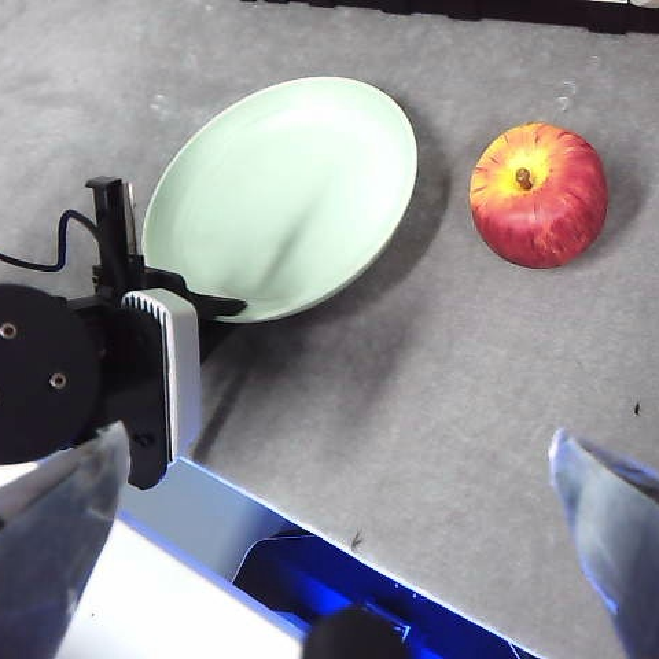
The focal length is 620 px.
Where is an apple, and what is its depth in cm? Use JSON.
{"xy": [538, 192], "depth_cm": 30.8}
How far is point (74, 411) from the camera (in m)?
0.240
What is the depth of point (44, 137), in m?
0.570
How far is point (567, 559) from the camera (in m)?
0.303
